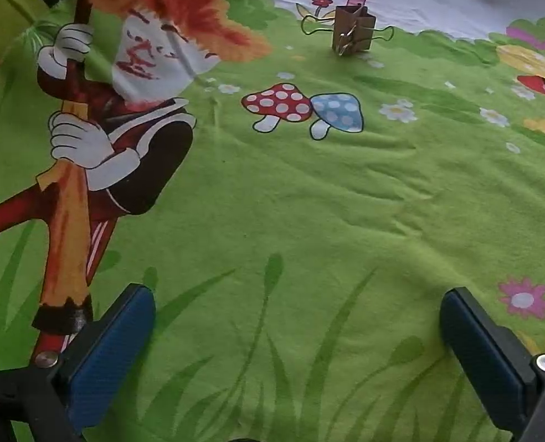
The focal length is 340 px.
| lens-to-binder clip at [351, 31] distance | 0.19 m |
| the spot at [92, 93] or the spot at [293, 396] farther away | The spot at [92, 93] |
| the spot at [232, 311] depth value | 0.12 m |
| the spot at [152, 326] to the binder clip at [351, 31] straight line | 0.19 m |
| the spot at [396, 244] camera distance | 0.13 m |
| the spot at [235, 376] depth (from camera) | 0.10 m |
| distance between the spot at [396, 244] and the spot at [257, 160] | 0.07 m |
